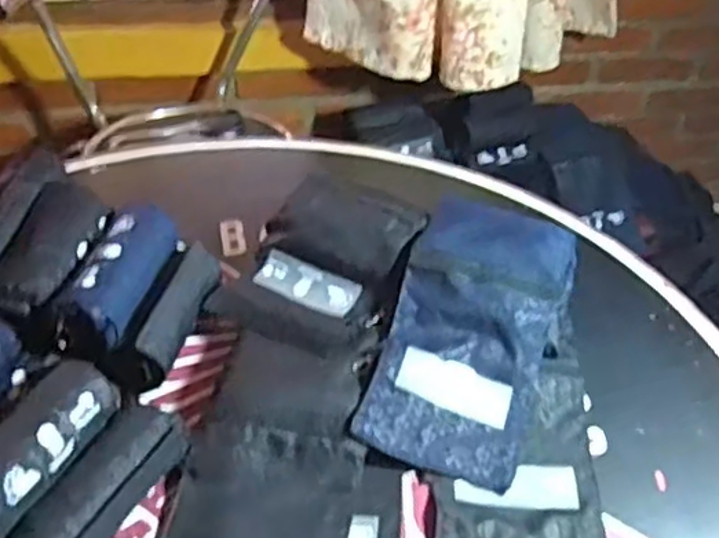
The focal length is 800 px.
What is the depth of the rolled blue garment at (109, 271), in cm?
73.0
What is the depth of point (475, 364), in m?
0.707
